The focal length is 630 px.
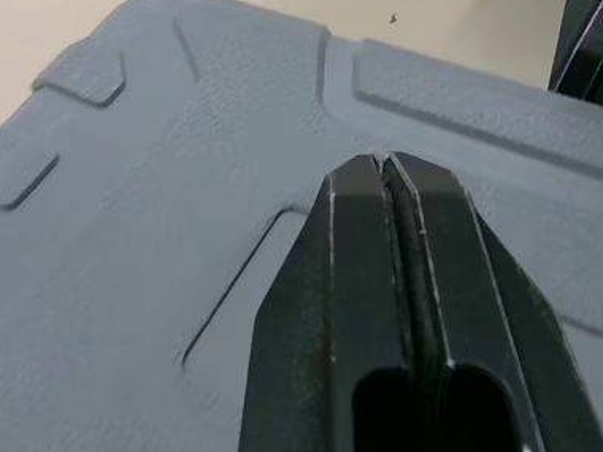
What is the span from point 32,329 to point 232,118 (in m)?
0.05

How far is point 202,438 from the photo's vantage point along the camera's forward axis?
8.3 cm

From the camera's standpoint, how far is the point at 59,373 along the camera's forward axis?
0.301 ft

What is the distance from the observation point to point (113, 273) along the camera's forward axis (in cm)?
10.0

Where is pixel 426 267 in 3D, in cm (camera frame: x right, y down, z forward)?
(1.3, 0.4, 6.6)

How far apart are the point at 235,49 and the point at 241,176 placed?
0.03 m

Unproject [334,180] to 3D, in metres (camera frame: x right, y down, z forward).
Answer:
(0.004, -0.006, 0.078)

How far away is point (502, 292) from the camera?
2.49 inches

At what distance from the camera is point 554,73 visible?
0.398ft

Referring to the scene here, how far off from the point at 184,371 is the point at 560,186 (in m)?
0.07

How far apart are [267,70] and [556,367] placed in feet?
0.26

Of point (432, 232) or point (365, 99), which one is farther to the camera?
point (365, 99)

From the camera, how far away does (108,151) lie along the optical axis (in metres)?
0.11

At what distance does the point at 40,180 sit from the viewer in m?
0.11

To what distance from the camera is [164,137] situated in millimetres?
113

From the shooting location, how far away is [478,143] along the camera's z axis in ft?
0.35

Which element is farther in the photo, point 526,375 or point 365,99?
point 365,99

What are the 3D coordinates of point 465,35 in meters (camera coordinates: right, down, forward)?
(0.046, -0.054, 0.171)

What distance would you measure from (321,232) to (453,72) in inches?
2.36

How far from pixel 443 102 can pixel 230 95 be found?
3.9 cm
